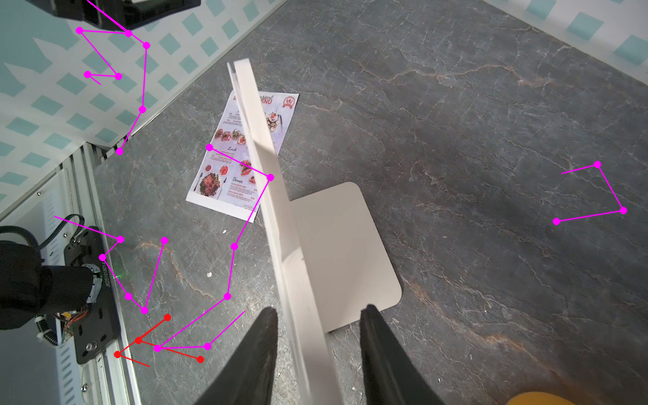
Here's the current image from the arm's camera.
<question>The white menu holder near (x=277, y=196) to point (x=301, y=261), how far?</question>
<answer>Roughly 28 mm.</answer>
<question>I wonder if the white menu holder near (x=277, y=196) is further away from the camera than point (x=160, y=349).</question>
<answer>Nope.</answer>
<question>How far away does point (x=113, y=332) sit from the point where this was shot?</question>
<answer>Roughly 335 mm.</answer>
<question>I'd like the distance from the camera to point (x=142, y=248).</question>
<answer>Roughly 375 mm.</answer>
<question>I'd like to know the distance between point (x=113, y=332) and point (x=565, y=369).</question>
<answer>Roughly 547 mm.</answer>
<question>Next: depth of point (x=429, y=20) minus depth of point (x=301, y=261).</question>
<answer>Roughly 273 mm.</answer>
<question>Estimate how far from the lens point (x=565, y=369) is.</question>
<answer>Roughly 207 mm.</answer>
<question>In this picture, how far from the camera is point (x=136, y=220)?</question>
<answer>Roughly 398 mm.</answer>
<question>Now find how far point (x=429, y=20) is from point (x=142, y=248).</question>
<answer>Roughly 576 mm.</answer>
